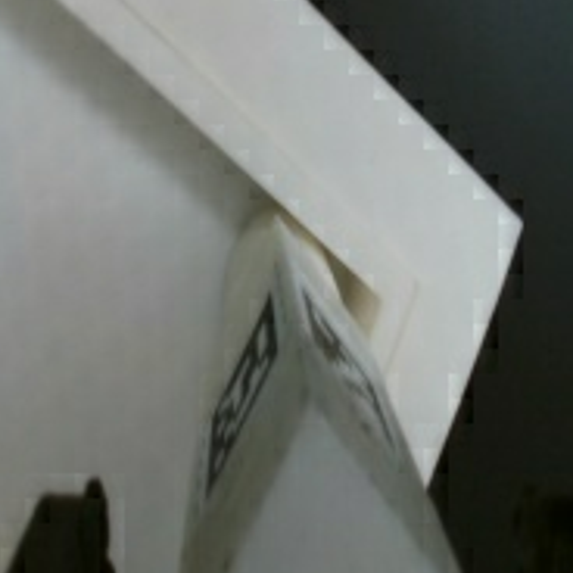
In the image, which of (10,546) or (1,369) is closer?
(10,546)

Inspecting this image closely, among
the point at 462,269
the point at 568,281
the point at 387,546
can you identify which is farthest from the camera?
the point at 568,281

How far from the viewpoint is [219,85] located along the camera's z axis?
114 millimetres

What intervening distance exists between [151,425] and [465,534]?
4.36 inches

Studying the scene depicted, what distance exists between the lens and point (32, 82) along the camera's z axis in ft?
0.441

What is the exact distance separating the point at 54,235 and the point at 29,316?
0.016 meters

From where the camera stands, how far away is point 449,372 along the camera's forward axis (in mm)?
132

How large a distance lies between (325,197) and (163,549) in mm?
90

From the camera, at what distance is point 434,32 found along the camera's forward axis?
0.145 meters

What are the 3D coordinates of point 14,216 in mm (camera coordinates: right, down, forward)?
(-78, -11, 140)

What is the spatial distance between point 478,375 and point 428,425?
0.136 ft

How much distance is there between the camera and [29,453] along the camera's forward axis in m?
0.153

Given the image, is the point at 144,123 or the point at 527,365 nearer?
the point at 144,123

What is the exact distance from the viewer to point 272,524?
0.206 ft

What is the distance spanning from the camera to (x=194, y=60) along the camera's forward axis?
4.44 inches

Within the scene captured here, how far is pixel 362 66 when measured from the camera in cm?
11.7

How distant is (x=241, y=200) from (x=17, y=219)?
0.210 feet

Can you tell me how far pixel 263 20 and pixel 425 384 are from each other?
0.068 meters

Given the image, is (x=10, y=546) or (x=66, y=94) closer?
(x=10, y=546)

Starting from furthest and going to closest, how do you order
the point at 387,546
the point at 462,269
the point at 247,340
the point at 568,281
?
1. the point at 568,281
2. the point at 462,269
3. the point at 247,340
4. the point at 387,546

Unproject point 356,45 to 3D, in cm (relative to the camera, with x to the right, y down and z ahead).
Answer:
(2.1, -4.0, 14.4)

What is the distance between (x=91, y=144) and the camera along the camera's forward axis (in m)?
0.139

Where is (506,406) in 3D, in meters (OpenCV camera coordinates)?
(0.074, 0.023, 0.169)
